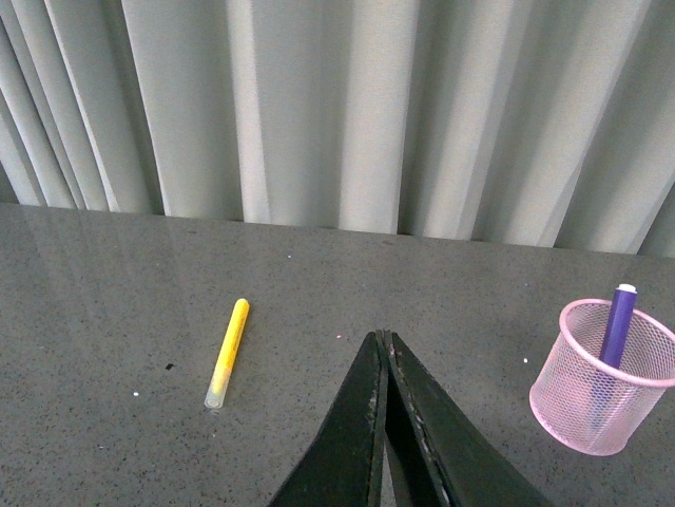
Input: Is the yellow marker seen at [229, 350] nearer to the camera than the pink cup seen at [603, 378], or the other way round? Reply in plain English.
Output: That's the pink cup.
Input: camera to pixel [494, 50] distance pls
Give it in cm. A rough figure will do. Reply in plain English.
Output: Its depth is about 47 cm.
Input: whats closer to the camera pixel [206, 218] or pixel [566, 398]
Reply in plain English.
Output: Pixel [566, 398] sits closer.
